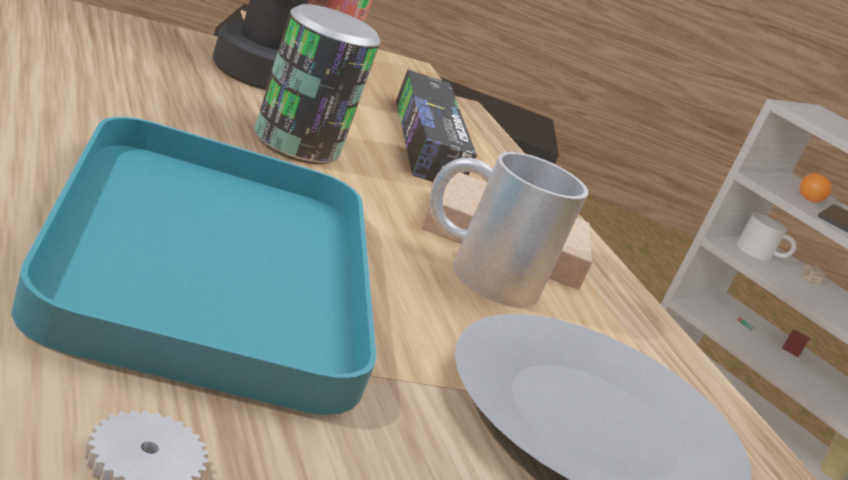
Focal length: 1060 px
**Question:** 5in wide hole, the mug at (511, 225) pass or not
(A) Yes
(B) No
**Answer:** (A)

**Question:** What's the distance from my viewpoint to the mug at (511, 225)?
(A) 13.6in
(B) 28.4in
(C) 19.7in
**Answer:** (B)

**Question:** I'm trying to tell which is farther from the camera, the plate at (593, 403) or the gear at (145, 449).
(A) the gear
(B) the plate
**Answer:** (B)

